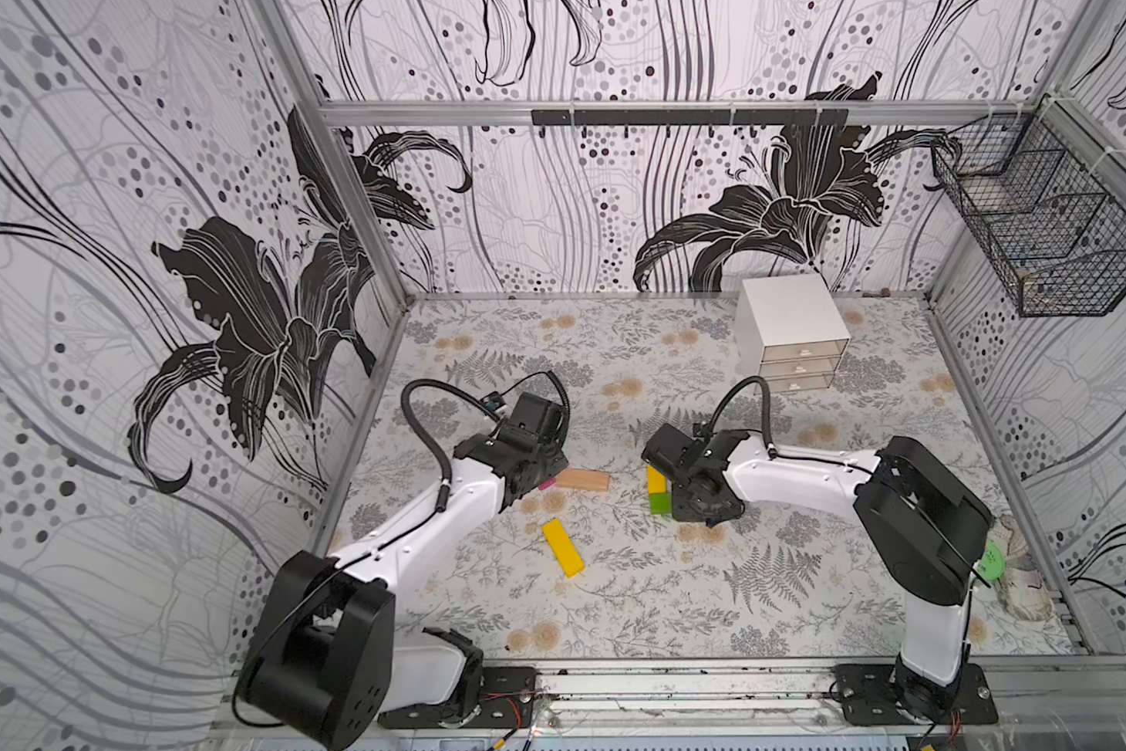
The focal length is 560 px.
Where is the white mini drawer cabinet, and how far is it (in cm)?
(793, 337), 98.0 cm
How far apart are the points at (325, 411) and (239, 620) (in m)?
0.34
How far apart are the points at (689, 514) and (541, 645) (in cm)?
27.9
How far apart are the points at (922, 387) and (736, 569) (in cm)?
52.3
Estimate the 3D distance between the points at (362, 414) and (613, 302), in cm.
55.3
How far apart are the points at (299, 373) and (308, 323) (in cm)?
8.3
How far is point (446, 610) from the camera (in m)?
0.83
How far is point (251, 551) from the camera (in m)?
0.82
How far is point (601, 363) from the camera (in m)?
1.13
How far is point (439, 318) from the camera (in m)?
1.20
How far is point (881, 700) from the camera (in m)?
0.74
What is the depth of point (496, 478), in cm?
58.6
